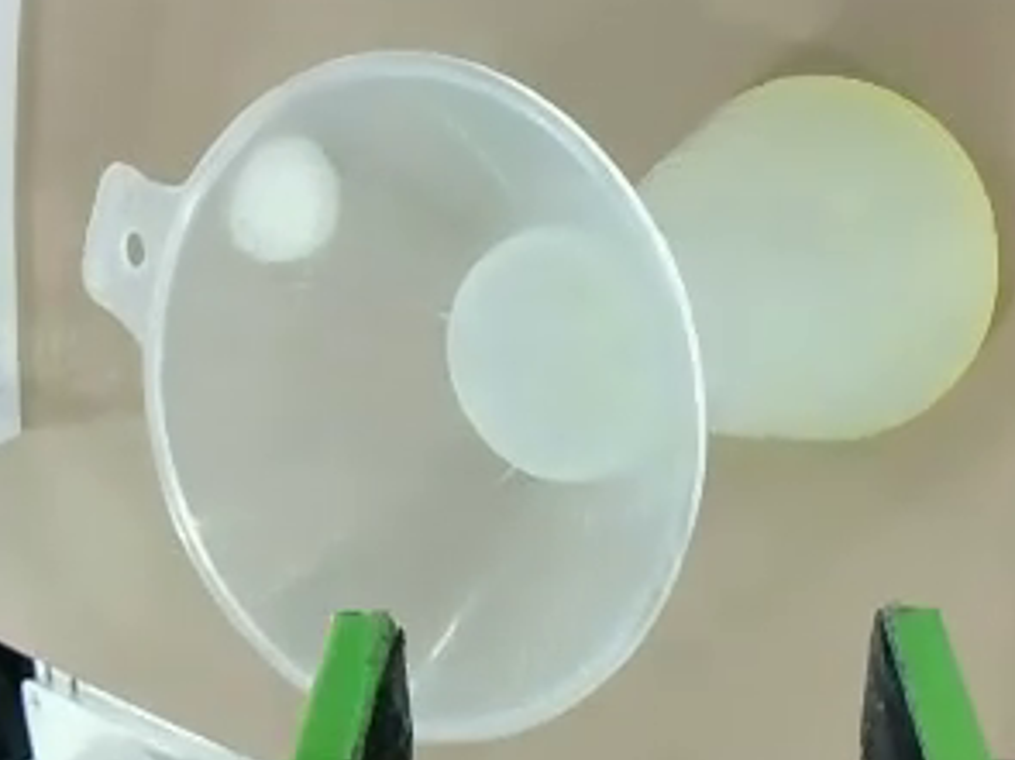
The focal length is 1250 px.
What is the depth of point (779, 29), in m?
0.361
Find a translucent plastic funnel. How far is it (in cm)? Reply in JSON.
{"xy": [404, 304], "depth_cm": 21.8}
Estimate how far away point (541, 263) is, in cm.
21.8
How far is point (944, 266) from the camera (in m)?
0.303
